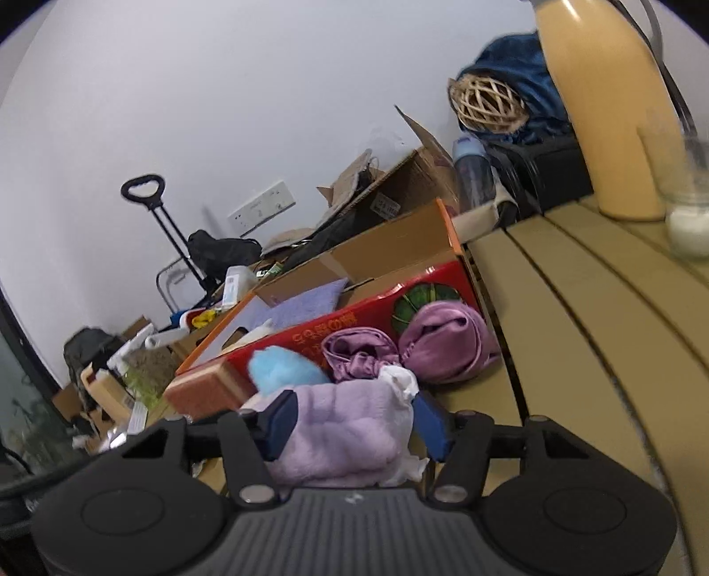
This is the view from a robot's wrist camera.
Give an estimate of the distance between the purple satin cloths at <444, 344> and the surface at <201, 157>.
1) 503 cm
2) 114 cm
3) 239 cm
4) 54 cm
-> 2
Which of the purple satin cloths at <444, 344> and the surface at <504, 204> is at the greater distance from the camera?
1) the purple satin cloths at <444, 344>
2) the surface at <504, 204>
-> 2
Estimate the distance between the camera and the surface at <256, 461>.
1) 7 cm
2) 11 cm
-> 1
Depth reading at the surface at <152, 419>?
1) 146 cm
2) 101 cm
3) 48 cm
4) 70 cm
-> 3
Compute the depth of the surface at <201, 157> in camera coordinates.
1) 211 cm
2) 96 cm
-> 2
Less than 68 cm from the camera: is that where the surface at <553, 211> is?
1) No
2) Yes
-> 2
What's the camera's distance to the surface at <255, 391>?
1) 31 cm
2) 3 cm
3) 7 cm
4) 15 cm
-> 1
